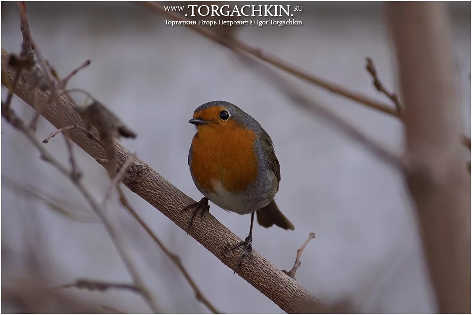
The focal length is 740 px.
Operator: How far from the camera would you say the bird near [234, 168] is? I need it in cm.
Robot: 44.6
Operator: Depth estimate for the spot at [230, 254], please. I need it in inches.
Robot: 16.0
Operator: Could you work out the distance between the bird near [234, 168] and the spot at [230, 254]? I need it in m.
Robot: 0.061
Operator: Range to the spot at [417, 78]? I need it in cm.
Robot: 23.6
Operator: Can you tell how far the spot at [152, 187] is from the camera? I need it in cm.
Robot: 40.0
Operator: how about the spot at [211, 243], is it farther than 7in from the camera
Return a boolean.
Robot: true
